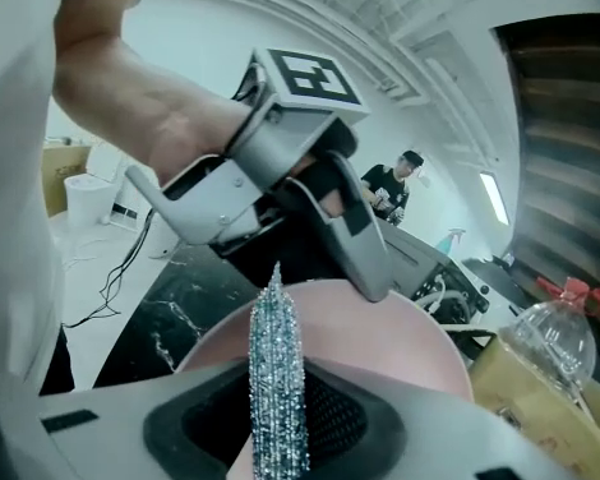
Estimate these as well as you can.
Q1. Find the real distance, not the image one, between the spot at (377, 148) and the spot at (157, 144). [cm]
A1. ~245.9 cm

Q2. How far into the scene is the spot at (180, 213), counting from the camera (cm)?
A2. ~10.3 cm

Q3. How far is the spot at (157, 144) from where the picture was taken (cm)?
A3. ~11.0 cm

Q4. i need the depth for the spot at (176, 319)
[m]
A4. ~0.209 m

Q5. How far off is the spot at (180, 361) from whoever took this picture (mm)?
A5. ~165 mm

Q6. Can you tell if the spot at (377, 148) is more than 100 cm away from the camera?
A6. yes

